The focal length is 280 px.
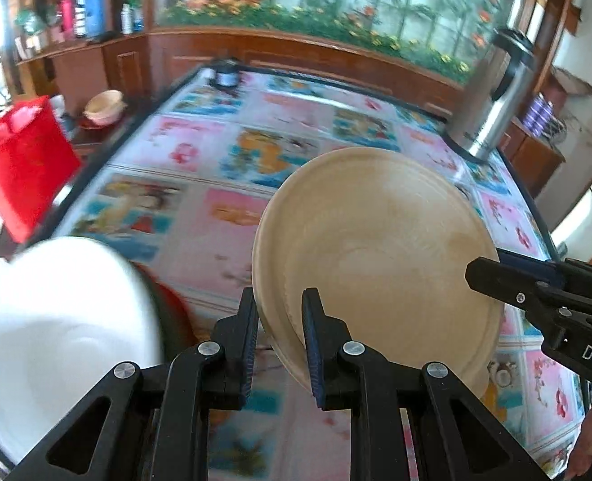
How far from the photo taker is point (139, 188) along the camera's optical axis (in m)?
0.294

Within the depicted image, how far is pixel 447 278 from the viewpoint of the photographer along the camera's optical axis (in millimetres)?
158

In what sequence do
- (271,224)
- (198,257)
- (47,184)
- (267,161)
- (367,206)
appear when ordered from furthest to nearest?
1. (47,184)
2. (267,161)
3. (198,257)
4. (367,206)
5. (271,224)

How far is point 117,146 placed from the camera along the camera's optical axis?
13.06 inches

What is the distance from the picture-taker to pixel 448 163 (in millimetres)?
459

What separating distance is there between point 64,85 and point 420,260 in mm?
1774

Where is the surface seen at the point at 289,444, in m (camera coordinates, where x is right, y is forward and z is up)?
(-0.002, 0.170, -0.155)

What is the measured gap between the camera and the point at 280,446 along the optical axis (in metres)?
0.168

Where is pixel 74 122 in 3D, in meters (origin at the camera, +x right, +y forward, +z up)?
(-1.181, 1.037, 0.631)

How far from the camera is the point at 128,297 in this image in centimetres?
12.2

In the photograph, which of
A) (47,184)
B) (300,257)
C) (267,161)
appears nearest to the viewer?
(300,257)

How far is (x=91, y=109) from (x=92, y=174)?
73.3 cm

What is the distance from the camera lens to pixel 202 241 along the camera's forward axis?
0.877 ft

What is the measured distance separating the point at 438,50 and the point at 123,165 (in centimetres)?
140.7

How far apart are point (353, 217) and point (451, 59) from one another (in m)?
1.405

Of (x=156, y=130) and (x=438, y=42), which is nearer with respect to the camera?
(x=156, y=130)

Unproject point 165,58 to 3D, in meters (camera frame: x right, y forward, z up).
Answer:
(-0.629, 1.038, 0.897)

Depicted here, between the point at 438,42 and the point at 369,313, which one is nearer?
the point at 369,313

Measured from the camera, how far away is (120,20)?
83.3 centimetres

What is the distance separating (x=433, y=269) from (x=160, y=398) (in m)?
0.165

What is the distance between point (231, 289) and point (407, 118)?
526 millimetres

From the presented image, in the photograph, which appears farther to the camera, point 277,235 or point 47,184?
point 47,184

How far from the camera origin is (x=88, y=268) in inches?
5.17
